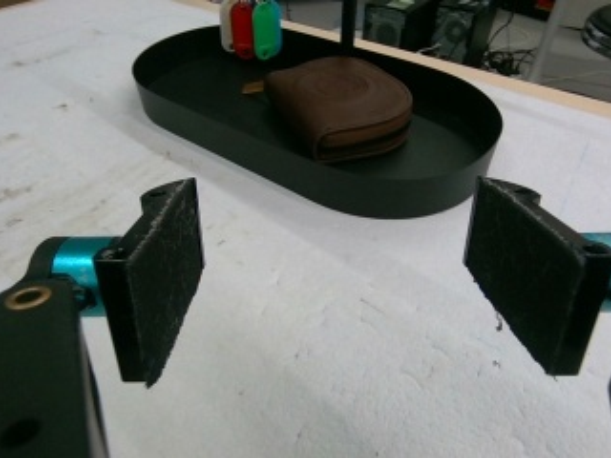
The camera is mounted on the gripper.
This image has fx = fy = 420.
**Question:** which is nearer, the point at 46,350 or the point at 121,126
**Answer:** The point at 46,350.

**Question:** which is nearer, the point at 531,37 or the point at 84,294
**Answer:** The point at 84,294.

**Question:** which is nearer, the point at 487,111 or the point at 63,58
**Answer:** The point at 487,111.

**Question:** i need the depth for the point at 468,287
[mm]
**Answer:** 207 millimeters.

